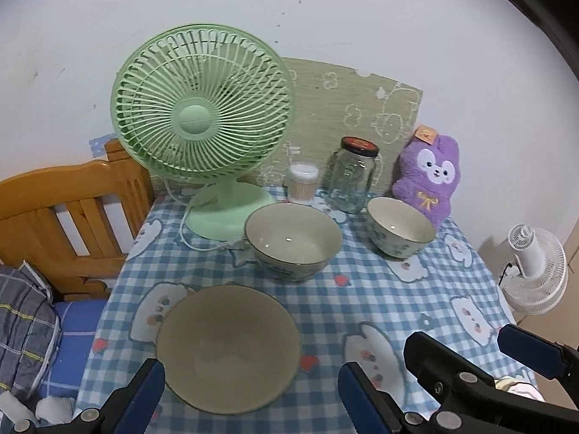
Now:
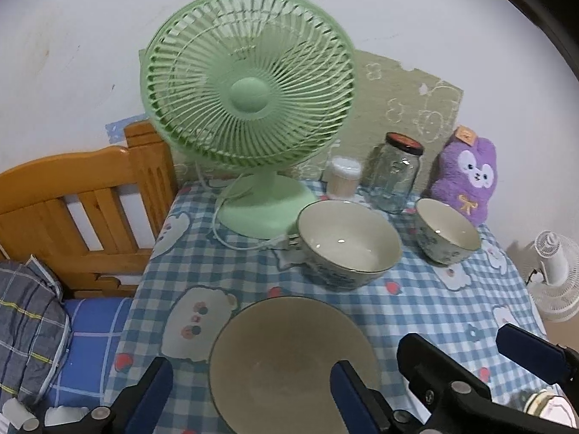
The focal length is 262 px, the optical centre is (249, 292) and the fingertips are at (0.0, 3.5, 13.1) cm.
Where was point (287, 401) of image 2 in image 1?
[227, 374]
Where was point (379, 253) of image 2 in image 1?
[322, 249]
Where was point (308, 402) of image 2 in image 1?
[245, 373]
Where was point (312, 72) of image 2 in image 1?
[249, 96]
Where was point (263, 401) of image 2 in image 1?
[206, 374]
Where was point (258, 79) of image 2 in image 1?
[201, 106]
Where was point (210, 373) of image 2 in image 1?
[157, 349]
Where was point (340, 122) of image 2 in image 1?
[280, 135]
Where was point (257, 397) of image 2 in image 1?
[202, 370]
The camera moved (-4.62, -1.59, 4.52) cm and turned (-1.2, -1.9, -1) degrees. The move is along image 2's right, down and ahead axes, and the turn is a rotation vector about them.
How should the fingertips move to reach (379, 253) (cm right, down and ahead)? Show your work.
Match in image 1: (322, 249)
Lens distortion: too large to triangulate
Depth by eye ~ 29.7 cm
Right of the camera ~ 16.1 cm
Down from the camera ~ -4.8 cm
Offset = (right, down, depth) - fingertips = (16.1, -4.8, 29.7) - (0.0, 3.5, 13.1) = (16.1, -8.3, 16.6) cm
Between the fingers? no
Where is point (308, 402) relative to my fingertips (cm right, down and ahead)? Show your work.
Match in image 1: (245, 373)
Lens distortion: too large to triangulate
Depth by eye ~ 20.2 cm
Right of the camera ~ 4.9 cm
Down from the camera ~ 9.2 cm
Offset = (right, down, depth) - fingertips = (4.9, 9.2, 20.2) - (0.0, 3.5, 13.1) = (4.9, 5.7, 7.1) cm
Between the fingers? no
